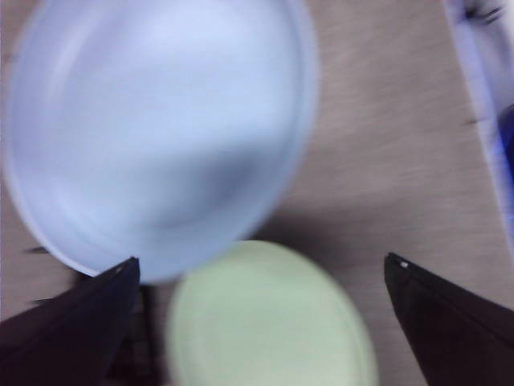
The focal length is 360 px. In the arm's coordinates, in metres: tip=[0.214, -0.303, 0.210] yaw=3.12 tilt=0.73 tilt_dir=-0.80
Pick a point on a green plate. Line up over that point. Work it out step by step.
Green plate: pixel (259, 318)
Going straight down, the gripper lands at: (393, 250)
Gap right in the image ≈ -0.126 m
Gap up in the image ≈ -0.064 m
Image right, in the arm's axes = (cos(yaw), sin(yaw)) = (cos(3.12), sin(3.12)) = (-1.000, 0.022)
Image up, in the arm's axes = (-sin(yaw), cos(yaw)) = (-0.022, -1.000)
Move = gap right * image right + gap up * image up = -0.126 * (-1.000, 0.022) + (-0.064) * (-0.022, -1.000) = (0.127, 0.061) m
Goal = tip + move = (0.214, -0.303) + (0.127, 0.061) = (0.341, -0.242) m
Length of the move = sqrt(0.127^2 + 0.061^2) = 0.141 m
Lined up already (within 0.02 m)? 0.141 >= 0.02, so no
